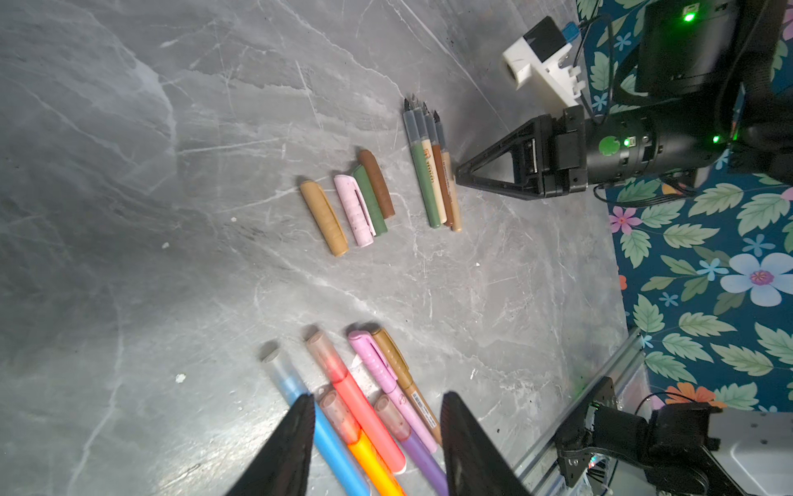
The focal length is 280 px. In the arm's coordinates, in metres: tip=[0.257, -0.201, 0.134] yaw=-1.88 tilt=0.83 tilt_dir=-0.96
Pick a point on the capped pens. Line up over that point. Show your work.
Capped pens: at (364, 412)
Going straight down, the gripper lands at: (284, 358)
Offset right in the image ≈ 0.062 m
Offset up in the image ≈ -0.044 m
Image right, in the arm's axes = (cos(yaw), sin(yaw)) = (cos(-1.88), sin(-1.88)) = (-0.304, -0.953)
Image up, in the arm's axes = (-sin(yaw), cos(yaw)) = (0.953, -0.304)
Move = offset right * image right + offset up * image up = 0.062 * (-0.304, -0.953) + (-0.044) * (0.953, -0.304) = (-0.061, -0.046) m
New position = tip + move = (0.257, -0.201) + (-0.061, -0.046) = (0.196, -0.247) m
Length of the move = sqrt((-0.061)^2 + (-0.046)^2) = 0.076 m
Lined up already (within 0.02 m)? 0.076 >= 0.02, so no
